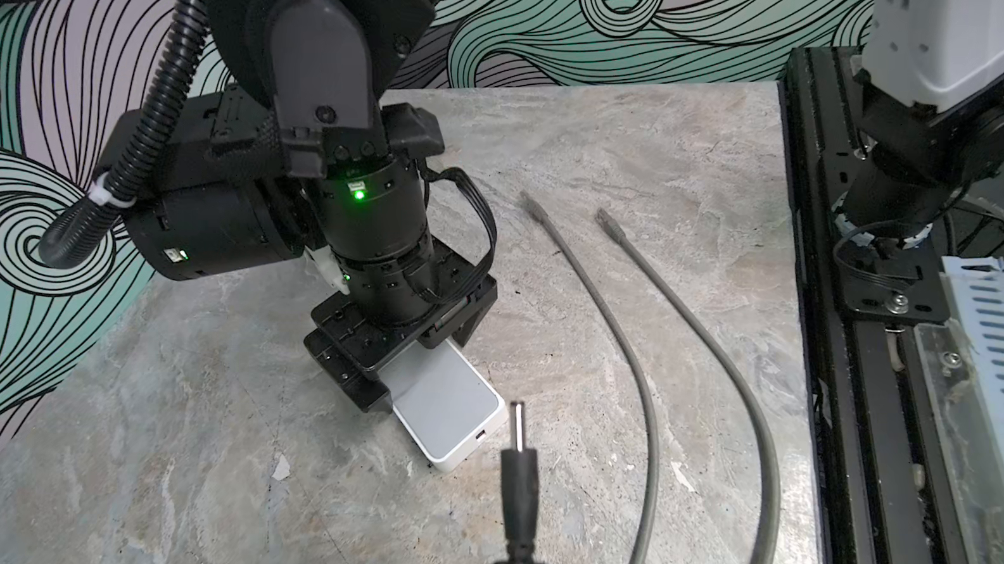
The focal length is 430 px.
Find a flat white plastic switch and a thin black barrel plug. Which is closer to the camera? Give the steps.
Flat white plastic switch: pixel (443, 400), depth: about 32.3 cm
Thin black barrel plug: pixel (521, 483), depth: about 8.9 cm
Depths: 8.9 < 32.3
Closer to the camera: thin black barrel plug
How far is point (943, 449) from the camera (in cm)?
28.3
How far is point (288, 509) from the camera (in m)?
0.34
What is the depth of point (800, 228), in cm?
41.0
